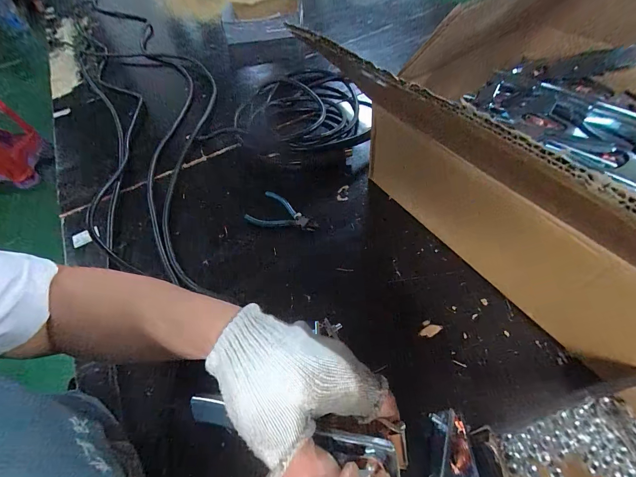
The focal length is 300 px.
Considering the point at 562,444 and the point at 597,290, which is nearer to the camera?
the point at 562,444

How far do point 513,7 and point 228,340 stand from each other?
458 millimetres

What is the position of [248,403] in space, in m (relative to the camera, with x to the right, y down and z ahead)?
(-0.043, 0.101, 0.186)

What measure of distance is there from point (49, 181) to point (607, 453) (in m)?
2.605

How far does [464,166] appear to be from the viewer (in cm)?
35.8

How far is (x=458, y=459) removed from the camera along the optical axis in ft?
0.944

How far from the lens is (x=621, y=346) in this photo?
32.1 cm

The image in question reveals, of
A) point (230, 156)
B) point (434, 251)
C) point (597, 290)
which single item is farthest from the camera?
point (230, 156)

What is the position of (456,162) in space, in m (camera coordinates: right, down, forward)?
(0.166, -0.091, 0.364)

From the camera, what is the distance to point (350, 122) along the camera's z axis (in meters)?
0.609

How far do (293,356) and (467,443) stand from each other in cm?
22.9

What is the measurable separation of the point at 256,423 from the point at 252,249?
333 millimetres

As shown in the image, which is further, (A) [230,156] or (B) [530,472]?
(A) [230,156]

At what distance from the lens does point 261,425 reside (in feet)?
0.586

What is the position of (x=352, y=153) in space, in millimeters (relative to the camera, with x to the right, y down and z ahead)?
(65, -160, 576)

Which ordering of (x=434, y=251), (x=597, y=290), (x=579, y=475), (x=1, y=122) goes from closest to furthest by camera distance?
(x=579, y=475) → (x=597, y=290) → (x=434, y=251) → (x=1, y=122)

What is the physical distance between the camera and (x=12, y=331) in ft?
0.815

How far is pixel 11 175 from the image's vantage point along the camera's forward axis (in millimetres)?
1835

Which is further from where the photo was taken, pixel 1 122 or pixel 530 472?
pixel 1 122

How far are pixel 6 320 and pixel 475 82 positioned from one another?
2.439 ft

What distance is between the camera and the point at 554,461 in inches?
11.61

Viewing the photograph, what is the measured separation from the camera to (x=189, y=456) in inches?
14.16

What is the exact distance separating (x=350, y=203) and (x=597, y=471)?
0.420 m
